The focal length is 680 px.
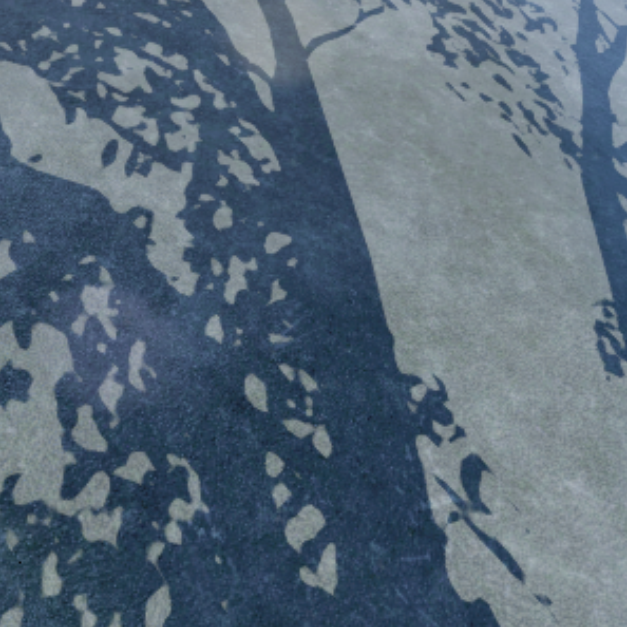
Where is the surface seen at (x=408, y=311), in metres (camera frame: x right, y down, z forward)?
(0.44, -0.04, 3.43)

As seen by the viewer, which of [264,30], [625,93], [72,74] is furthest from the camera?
[625,93]

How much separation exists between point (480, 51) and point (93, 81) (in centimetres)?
307

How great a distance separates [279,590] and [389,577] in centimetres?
41

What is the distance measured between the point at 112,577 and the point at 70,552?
0.16 metres

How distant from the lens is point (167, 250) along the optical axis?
3.12m

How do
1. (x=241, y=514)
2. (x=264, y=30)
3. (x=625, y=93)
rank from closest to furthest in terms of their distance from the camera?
(x=241, y=514), (x=264, y=30), (x=625, y=93)

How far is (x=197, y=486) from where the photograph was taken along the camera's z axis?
261 centimetres

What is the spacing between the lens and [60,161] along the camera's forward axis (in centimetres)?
318

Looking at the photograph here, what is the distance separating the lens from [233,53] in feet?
13.6

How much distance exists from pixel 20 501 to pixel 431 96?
357 cm

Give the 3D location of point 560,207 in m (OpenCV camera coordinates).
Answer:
(1.46, -0.67, 4.32)

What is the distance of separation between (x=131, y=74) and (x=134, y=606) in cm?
273

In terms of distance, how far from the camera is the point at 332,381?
3065 mm

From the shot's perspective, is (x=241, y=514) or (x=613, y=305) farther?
(x=613, y=305)

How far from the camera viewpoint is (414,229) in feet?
12.4

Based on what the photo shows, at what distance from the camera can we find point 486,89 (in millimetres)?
4855

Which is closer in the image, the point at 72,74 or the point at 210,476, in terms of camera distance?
the point at 210,476

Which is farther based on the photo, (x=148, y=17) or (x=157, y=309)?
(x=148, y=17)

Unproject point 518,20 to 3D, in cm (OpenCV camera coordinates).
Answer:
(173, -250, 568)

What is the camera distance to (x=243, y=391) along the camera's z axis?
2880 mm

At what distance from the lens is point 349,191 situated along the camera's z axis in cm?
377

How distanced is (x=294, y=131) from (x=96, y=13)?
59.9 inches
